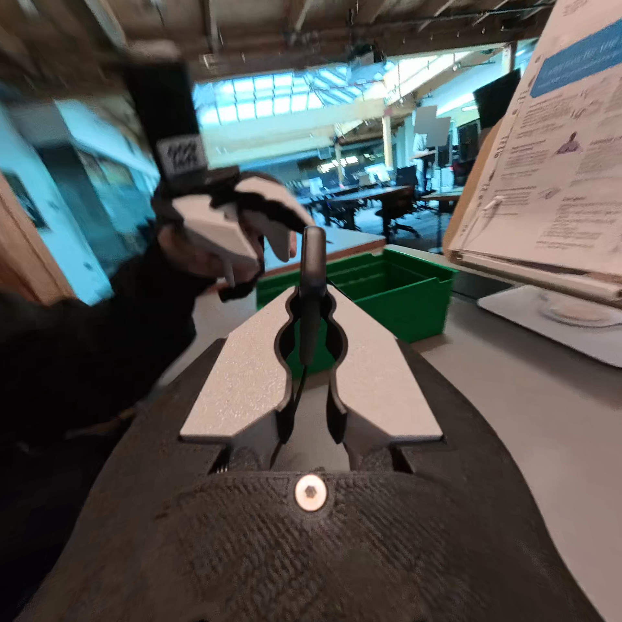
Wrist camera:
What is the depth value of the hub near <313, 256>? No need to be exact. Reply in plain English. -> The hub near <313, 256> sits about 112 millimetres away.
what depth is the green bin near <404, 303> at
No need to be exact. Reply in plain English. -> That's 362 millimetres.
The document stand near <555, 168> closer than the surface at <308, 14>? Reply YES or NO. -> YES
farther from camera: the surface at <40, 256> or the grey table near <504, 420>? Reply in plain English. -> The surface at <40, 256> is the farther one.
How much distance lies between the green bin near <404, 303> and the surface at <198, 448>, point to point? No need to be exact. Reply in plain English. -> ~342 millimetres
